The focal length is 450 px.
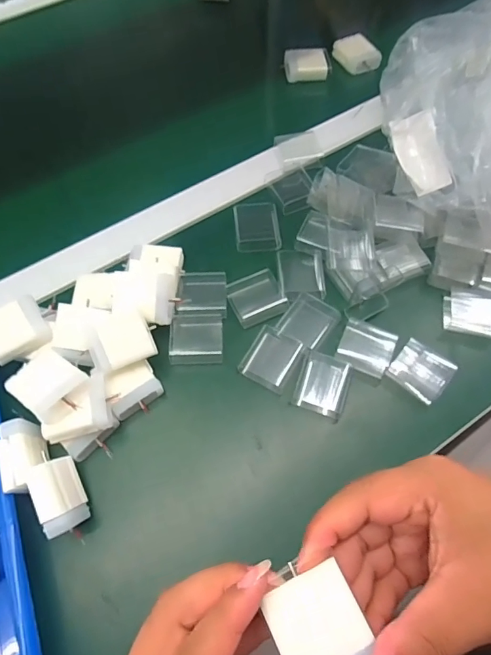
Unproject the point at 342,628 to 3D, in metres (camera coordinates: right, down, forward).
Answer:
(0.042, 0.131, 0.196)

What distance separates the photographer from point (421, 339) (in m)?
0.40

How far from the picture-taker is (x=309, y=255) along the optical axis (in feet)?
1.42

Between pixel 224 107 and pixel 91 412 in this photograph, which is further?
pixel 224 107

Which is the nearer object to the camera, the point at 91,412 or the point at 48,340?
the point at 91,412

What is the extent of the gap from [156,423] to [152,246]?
161 mm

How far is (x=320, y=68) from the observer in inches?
21.40

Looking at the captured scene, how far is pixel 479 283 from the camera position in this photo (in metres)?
0.40

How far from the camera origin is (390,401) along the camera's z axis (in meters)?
0.37

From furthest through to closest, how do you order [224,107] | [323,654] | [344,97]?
[224,107] > [344,97] > [323,654]

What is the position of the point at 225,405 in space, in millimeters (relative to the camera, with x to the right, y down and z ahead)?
(-16, 63, 365)

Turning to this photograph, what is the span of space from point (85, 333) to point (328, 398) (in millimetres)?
201

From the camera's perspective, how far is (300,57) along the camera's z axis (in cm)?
54.2

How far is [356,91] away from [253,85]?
29.2cm

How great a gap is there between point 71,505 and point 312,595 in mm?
180

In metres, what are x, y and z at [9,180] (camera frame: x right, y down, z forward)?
(-0.364, -0.226, 0.691)

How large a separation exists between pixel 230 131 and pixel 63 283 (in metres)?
0.56

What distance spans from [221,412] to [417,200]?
262 mm

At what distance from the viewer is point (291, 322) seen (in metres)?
0.39

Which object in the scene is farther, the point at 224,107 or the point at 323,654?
the point at 224,107

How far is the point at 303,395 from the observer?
1.200ft

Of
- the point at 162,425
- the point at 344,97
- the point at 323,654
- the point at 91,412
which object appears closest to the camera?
the point at 323,654

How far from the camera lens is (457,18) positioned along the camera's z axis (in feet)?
1.45
